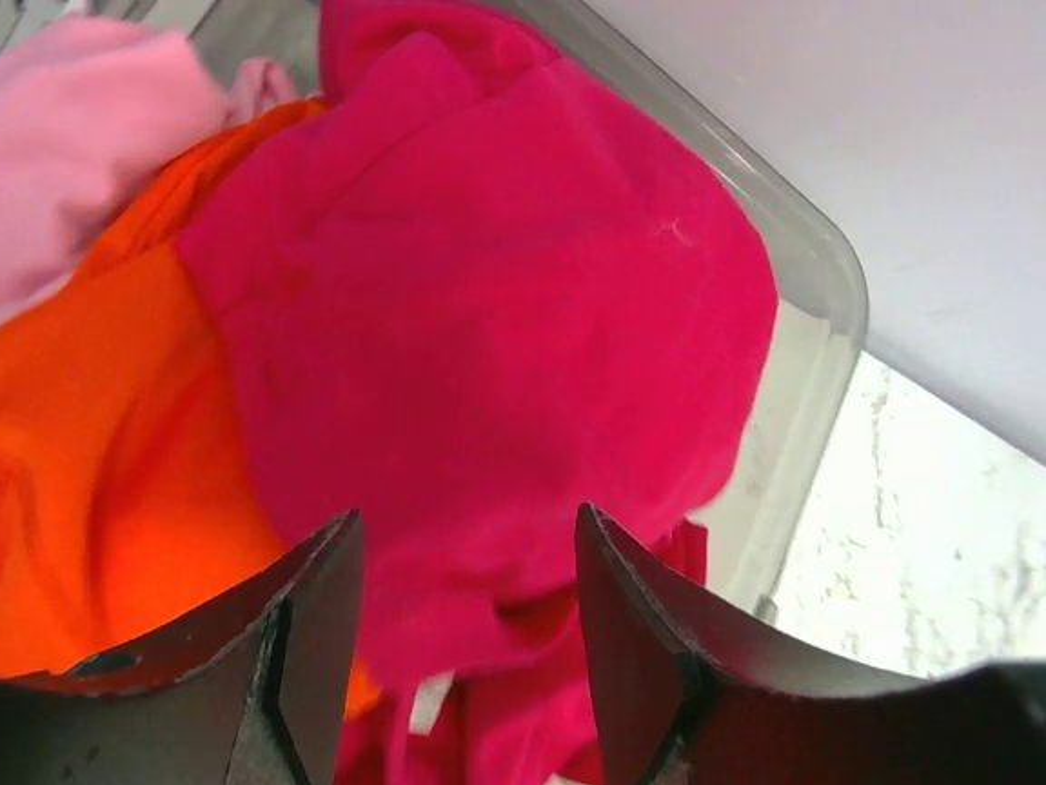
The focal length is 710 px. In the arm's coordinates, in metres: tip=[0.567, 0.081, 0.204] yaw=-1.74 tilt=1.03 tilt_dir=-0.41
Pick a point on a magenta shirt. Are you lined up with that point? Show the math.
Magenta shirt: pixel (482, 309)
Where the gripper would land if lowered straight down: (402, 525)
Gap right in the picture ≈ 0.022 m
Gap up in the picture ≈ 0.062 m
Picture right, in the arm's axes = (cos(yaw), sin(yaw)) = (cos(-1.74), sin(-1.74)) = (-0.168, -0.986)
Picture up, in the arm's axes = (-sin(yaw), cos(yaw)) = (0.986, -0.168)
Move = gap right · picture right + gap up · picture up = 0.022 · (-0.168, -0.986) + 0.062 · (0.986, -0.168) = (0.057, -0.032) m
Goal = tip + move = (0.567, 0.081) + (0.057, -0.032) = (0.624, 0.049) m
Length of the move = √(0.057² + (-0.032)²) = 0.065 m
Lined up (within 0.02 m)? 0.065 ≥ 0.02, so no
